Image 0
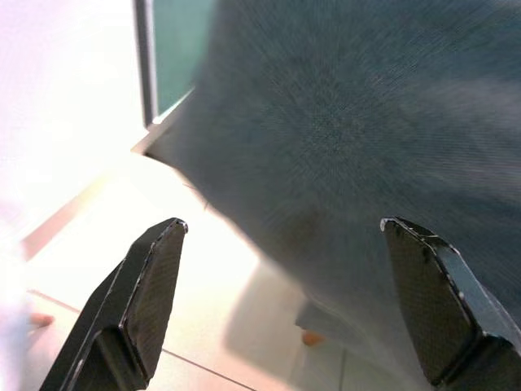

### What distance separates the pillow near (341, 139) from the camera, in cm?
12.5

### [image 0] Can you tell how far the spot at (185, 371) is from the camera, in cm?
77.1

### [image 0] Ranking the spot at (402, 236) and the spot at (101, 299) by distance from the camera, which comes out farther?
spot at (402, 236)

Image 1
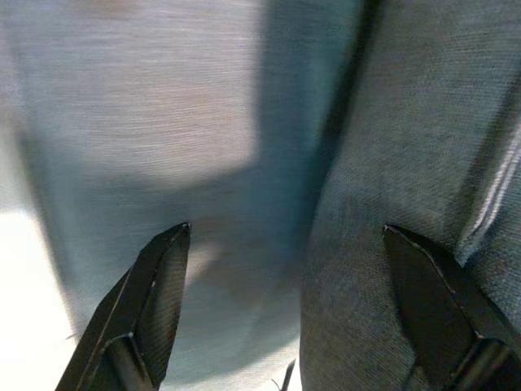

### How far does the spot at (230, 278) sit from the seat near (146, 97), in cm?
8.5

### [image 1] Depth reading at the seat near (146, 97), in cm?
9.1

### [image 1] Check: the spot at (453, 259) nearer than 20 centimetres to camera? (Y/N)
Y

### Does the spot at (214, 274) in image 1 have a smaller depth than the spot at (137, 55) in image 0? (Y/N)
Y

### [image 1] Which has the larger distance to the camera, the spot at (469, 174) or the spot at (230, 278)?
spot at (230, 278)

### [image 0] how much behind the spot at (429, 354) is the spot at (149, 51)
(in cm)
82.7

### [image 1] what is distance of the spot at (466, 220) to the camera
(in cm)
9.2

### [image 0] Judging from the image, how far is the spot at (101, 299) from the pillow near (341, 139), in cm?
9.5

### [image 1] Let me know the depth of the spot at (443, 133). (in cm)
9.7

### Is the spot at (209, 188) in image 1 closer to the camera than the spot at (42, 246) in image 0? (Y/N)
Y

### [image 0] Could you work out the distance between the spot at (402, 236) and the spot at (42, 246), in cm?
94.3

